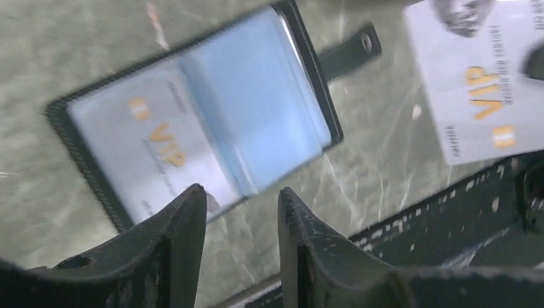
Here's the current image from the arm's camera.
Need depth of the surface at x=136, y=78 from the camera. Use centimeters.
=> 20 cm
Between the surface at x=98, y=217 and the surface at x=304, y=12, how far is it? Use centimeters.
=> 18 cm
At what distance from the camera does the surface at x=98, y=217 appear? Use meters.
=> 0.22 m
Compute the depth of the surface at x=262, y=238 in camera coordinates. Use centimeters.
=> 26 cm
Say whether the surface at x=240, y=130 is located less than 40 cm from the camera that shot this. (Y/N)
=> Y
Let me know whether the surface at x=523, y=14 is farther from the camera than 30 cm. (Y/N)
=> N
